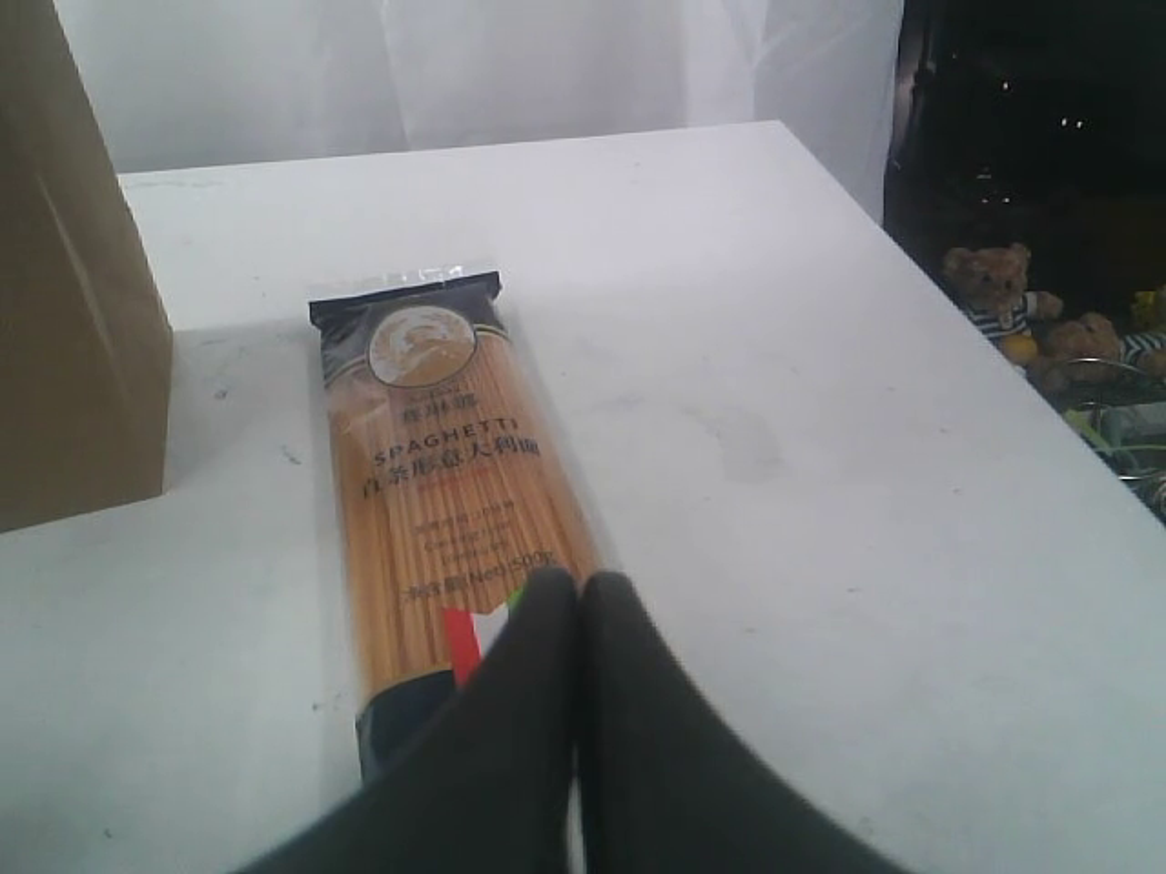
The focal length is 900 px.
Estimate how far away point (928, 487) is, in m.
0.371
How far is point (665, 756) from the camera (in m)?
0.075
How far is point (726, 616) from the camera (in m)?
0.322
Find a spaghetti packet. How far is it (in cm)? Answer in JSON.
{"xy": [456, 499], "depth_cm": 33.3}
